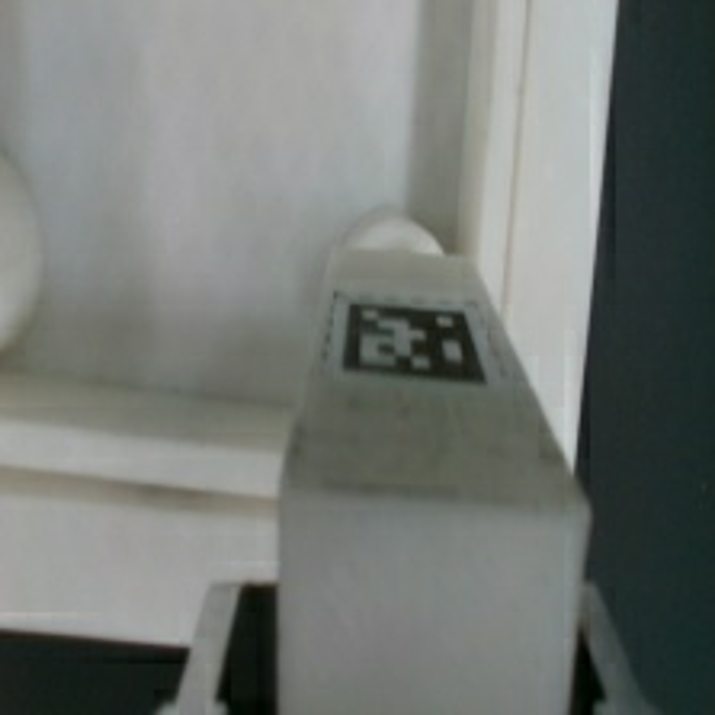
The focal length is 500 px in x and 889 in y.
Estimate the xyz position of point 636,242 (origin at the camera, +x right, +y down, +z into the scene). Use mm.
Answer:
(86, -20, 155)

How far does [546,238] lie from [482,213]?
0.054 feet

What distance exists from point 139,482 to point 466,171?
98mm

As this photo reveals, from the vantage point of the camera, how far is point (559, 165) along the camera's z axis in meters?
0.122

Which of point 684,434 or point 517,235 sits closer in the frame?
point 517,235

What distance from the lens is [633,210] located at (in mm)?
154

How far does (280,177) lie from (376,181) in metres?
0.028

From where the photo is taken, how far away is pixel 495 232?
124 mm

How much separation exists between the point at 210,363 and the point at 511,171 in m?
0.089

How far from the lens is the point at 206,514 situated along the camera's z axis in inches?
5.04

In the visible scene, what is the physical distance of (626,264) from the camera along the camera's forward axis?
0.511 feet

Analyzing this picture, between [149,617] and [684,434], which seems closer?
[149,617]

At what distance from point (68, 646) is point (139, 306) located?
0.217ft

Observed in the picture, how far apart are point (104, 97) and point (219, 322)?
46 mm

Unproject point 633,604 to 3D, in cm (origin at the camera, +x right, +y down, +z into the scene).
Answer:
(9.1, 4.6, 16.7)

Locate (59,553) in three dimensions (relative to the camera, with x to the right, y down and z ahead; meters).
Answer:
(-0.074, 0.027, 0.127)

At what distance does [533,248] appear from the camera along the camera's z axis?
12.4cm

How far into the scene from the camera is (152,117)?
0.142 m

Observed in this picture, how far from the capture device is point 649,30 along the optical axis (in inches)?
5.85

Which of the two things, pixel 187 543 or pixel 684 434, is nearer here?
pixel 187 543

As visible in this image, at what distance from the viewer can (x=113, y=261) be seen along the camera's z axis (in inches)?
5.74
